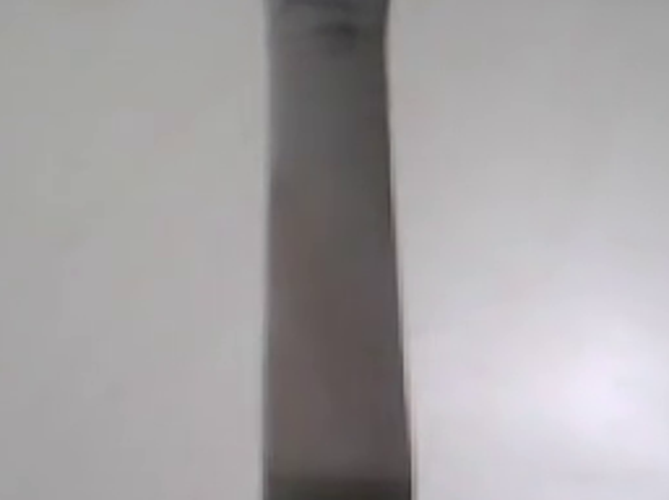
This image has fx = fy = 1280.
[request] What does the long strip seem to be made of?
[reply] It looks like smooth metal or plastic, though the blur makes it hard to be sure.
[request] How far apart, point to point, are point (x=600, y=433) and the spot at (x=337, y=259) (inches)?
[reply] approximately 14.3 inches
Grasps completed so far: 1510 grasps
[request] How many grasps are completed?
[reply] 1510 grasps have been completed so far.
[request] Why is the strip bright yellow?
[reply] It isn't; it's dark grey.
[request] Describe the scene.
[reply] A dark grey strip runs from the top of the view to the bottom, against a plain, pale grey background. The picture is blurry, and a soft bright patch shows at the lower right. It isn't clear what the strip belongs to.
